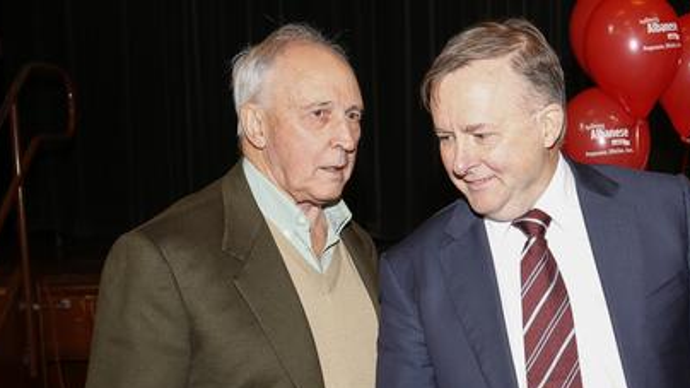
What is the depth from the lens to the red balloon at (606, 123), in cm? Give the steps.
Edges: (563, 138), (650, 138)
Real size across the line of sight ~ 22.1 cm
Apparent size = 650 - 563 = 87 px
Focal length ~ 1090 px
Distance = focal length * real size / apparent size = 1090 * 22.1 / 87 = 276.9 cm
